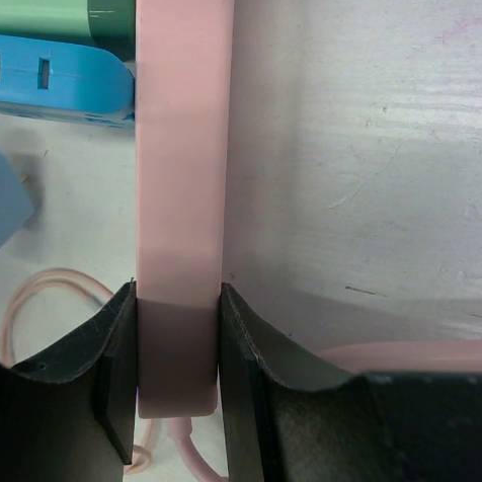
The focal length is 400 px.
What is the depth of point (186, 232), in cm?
12.1
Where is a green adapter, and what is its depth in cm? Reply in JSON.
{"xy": [44, 14], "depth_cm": 10.9}
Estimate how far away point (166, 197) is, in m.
0.118
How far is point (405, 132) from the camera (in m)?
0.123
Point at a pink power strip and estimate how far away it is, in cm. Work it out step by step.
Pixel: (183, 148)
Edges: (137, 208), (223, 209)
Size in the image = sqrt((223 - 137)**2 + (209 - 208)**2) = 86 px
Actual size ~ 2.6 cm
Depth = focal length * actual size / size in the image = 400 * 2.6 / 86 = 12.1 cm
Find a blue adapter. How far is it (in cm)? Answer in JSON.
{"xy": [33, 77], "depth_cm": 10.1}
